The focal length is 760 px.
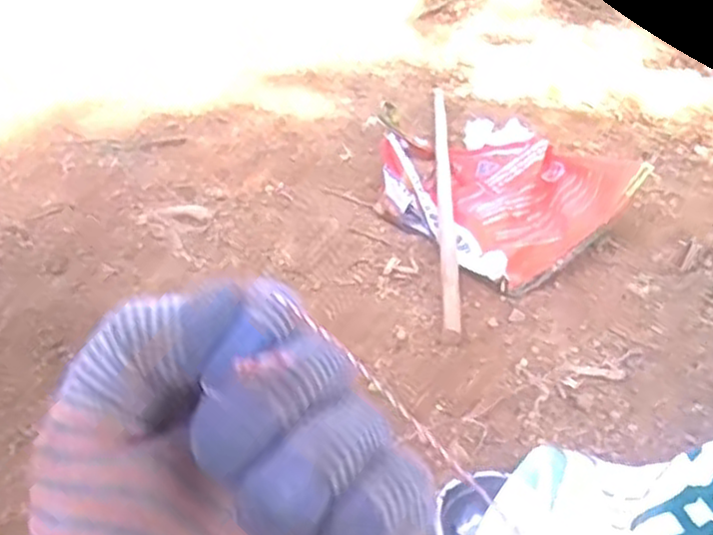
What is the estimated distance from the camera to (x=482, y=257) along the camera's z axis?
148.4 centimetres

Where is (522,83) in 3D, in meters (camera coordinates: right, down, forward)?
(0.569, -0.631, 2.617)

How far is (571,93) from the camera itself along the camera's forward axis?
2.649 metres

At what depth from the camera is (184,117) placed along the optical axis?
191.5 cm

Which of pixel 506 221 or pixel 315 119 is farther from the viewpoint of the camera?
pixel 315 119

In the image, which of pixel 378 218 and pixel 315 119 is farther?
pixel 315 119

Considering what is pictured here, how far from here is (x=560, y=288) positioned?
1508 mm

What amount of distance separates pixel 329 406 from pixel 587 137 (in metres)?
2.261

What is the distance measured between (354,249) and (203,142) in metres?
0.530

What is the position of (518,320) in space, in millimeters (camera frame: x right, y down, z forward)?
(297, 98, 1399)

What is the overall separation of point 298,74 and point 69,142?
84.2 centimetres

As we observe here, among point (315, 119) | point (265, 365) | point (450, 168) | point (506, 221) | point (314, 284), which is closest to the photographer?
point (265, 365)

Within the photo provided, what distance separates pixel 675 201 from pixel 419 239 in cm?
83.1

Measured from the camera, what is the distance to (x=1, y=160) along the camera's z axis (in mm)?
1682

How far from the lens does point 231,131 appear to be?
1886 millimetres

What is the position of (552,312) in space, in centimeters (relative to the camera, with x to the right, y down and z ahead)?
(36.8, 8.5, 143.4)

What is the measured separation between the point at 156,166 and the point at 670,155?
1533mm

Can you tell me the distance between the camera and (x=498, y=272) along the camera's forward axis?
1435 mm

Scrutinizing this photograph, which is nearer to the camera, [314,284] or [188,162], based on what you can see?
[314,284]

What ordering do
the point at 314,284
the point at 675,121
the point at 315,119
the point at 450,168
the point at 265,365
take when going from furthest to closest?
the point at 675,121 → the point at 315,119 → the point at 450,168 → the point at 314,284 → the point at 265,365

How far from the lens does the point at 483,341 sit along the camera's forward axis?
132.4 cm

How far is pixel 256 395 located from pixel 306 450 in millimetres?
16

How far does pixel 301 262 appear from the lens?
1.446m
